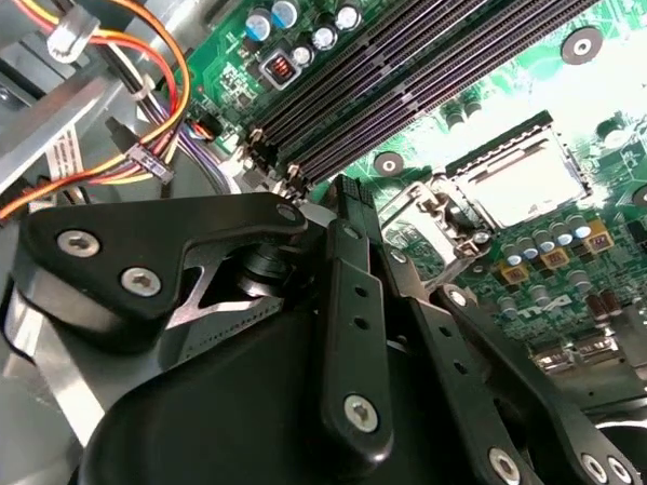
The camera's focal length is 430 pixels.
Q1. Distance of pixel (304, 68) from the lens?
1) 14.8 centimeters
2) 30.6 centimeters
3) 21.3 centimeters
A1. 1

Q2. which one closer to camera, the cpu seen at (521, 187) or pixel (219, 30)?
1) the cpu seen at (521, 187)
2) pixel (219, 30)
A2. 2

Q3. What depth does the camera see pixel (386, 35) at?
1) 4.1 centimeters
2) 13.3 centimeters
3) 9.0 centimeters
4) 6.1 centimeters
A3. 2

